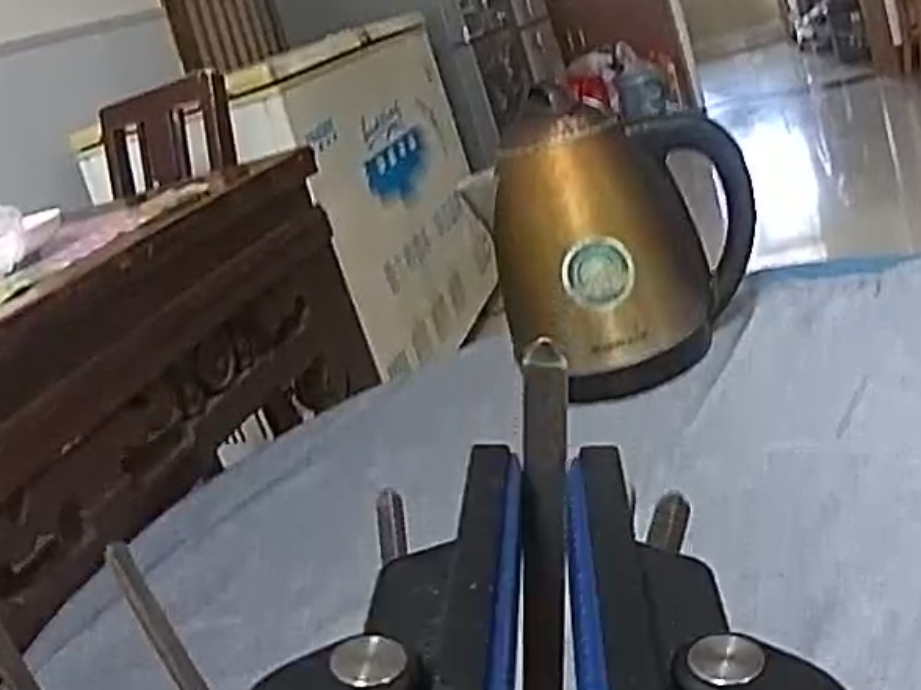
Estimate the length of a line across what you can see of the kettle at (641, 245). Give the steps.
True size ≈ 22.3 cm
Opposite edges: (495, 245), (752, 245)
Size in the image = 752 − 495 = 257 px
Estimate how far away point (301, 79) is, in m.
2.15
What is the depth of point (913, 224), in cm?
260.7
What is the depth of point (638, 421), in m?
0.68
